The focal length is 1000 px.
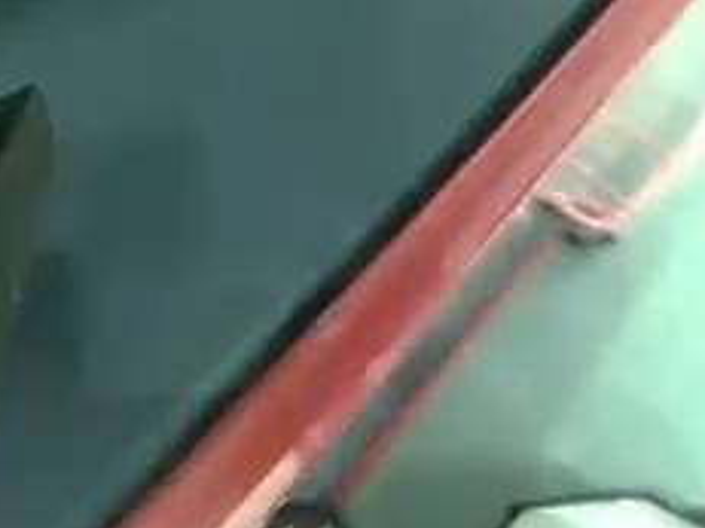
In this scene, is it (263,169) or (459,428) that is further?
(459,428)

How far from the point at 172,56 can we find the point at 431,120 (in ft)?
0.30

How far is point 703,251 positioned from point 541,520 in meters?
0.57

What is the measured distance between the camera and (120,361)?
296mm

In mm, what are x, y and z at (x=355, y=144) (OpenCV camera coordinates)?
(1, -40, 334)

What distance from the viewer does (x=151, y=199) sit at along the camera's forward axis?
0.32m

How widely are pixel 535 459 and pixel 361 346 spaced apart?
38.82 inches

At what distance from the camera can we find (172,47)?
1.109ft

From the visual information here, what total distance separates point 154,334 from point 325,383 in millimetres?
56

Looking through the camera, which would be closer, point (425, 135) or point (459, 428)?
point (425, 135)

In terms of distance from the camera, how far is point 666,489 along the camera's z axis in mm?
1292

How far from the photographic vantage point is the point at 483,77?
0.35 meters

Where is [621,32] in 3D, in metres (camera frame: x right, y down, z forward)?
(0.105, -0.090, 0.385)

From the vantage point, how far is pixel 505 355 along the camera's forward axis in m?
1.29

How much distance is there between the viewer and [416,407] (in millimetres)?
1223

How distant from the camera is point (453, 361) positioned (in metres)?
1.26

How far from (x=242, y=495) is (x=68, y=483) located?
0.05 meters

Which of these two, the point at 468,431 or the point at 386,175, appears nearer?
the point at 386,175

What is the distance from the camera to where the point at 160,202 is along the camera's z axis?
31.6 cm

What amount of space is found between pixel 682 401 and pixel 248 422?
114.8 centimetres

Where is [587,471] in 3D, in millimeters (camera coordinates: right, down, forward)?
(294, 257, 1277)
